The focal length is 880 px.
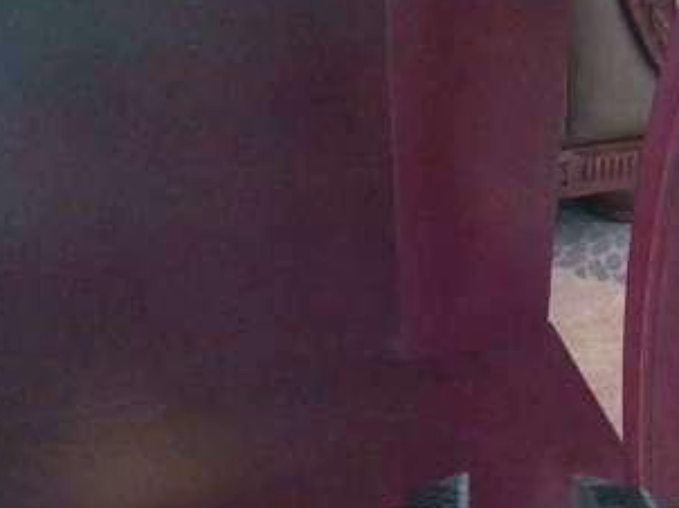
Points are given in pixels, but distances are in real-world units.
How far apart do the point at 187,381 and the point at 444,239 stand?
307mm

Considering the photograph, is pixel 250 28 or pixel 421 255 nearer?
pixel 250 28

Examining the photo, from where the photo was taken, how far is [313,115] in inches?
33.28

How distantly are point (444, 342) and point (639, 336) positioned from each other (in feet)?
1.317

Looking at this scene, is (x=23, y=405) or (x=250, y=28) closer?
(x=250, y=28)

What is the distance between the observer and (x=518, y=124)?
34.72 inches

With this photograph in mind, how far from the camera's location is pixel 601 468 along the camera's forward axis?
0.830m

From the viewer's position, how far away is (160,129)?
0.829 m

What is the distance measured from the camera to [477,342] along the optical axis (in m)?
0.996

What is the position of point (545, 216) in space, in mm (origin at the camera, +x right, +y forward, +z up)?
(223, 937, 41)

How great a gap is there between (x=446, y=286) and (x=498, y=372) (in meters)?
0.112

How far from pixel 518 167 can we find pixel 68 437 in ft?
1.743

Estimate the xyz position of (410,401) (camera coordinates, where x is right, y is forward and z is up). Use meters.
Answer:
(0.077, 0.935, -0.157)

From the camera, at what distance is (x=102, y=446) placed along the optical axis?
0.912 m

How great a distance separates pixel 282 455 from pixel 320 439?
0.136 feet

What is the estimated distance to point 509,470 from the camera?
2.763 feet

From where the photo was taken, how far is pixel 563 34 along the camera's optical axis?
84.4 cm

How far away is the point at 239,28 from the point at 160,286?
265mm

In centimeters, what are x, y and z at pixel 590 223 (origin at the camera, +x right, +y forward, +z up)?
(39.5, 135.2, 4.9)

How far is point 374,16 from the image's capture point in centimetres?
81.0
